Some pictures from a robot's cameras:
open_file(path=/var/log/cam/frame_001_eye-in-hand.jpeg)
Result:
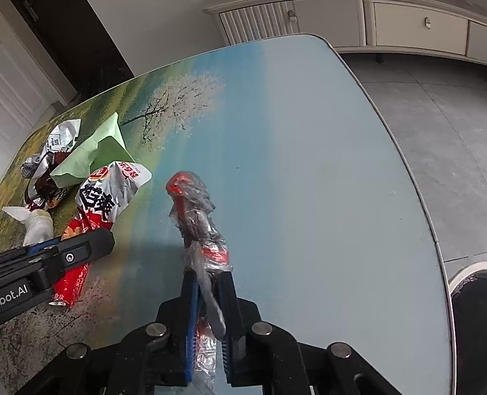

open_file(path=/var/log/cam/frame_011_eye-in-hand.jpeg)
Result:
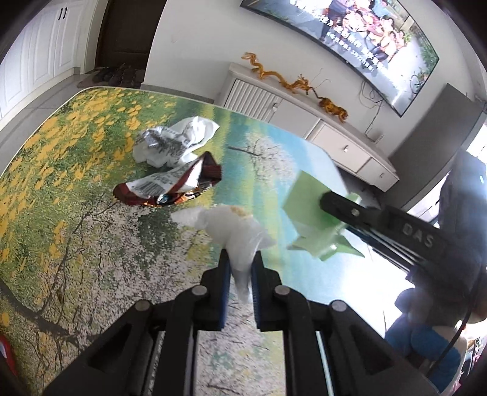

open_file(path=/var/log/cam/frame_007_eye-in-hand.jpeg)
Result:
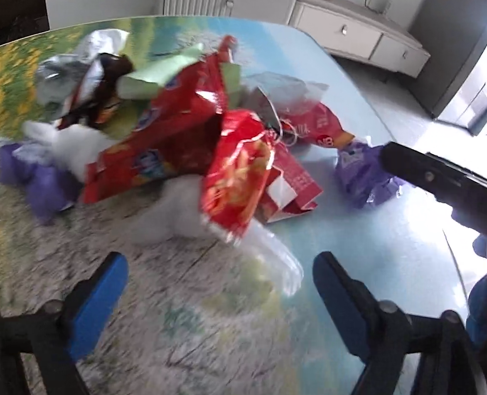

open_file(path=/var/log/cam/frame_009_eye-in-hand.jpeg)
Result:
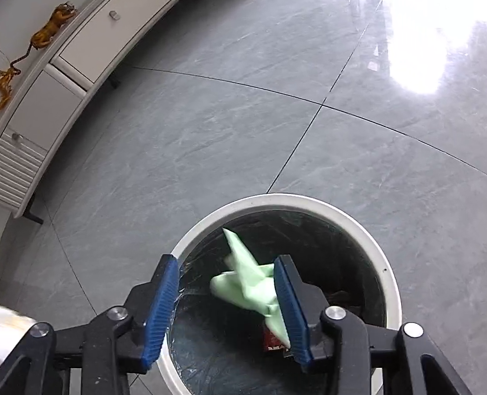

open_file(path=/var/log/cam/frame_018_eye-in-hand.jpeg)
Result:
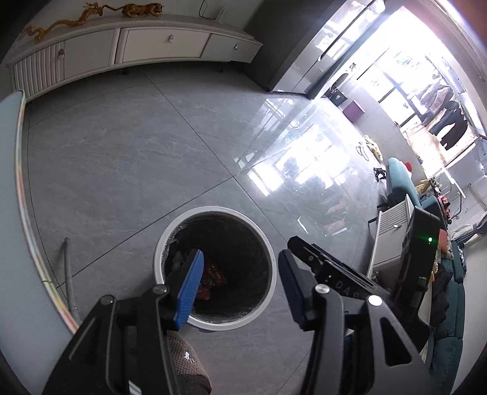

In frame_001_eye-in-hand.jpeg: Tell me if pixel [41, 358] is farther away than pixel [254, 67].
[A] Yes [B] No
B
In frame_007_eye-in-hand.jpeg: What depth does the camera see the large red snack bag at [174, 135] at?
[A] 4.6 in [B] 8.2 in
A
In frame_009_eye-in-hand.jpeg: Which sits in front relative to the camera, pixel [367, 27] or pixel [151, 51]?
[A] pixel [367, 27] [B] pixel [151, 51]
A
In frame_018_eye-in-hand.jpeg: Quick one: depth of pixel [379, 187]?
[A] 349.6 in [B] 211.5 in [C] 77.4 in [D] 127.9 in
C
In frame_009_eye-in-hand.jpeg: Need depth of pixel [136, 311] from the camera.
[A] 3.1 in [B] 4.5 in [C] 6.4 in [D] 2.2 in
A
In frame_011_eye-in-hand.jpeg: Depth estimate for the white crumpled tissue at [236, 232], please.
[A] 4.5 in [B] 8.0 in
A
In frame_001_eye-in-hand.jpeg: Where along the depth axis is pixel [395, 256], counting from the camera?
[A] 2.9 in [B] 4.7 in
B
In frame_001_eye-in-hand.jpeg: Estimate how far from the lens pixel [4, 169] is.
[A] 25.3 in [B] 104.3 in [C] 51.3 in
C
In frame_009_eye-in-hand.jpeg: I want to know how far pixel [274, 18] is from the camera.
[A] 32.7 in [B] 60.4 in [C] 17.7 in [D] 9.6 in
A
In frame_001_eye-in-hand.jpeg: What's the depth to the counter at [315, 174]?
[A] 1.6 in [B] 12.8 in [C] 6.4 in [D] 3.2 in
C
